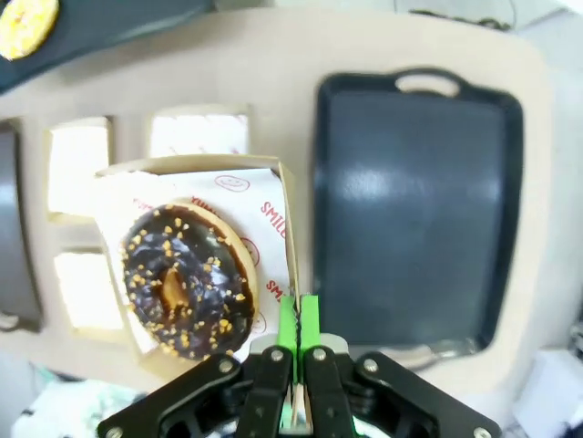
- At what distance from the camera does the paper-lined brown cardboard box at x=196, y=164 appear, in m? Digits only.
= 0.146
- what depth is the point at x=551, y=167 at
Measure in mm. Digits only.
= 393
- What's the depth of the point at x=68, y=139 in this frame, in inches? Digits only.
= 16.1
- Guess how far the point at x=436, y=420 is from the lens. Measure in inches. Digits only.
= 2.8
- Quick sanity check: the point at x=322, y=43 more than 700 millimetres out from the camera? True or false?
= false
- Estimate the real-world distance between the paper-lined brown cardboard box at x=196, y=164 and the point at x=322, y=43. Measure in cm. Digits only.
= 31.7
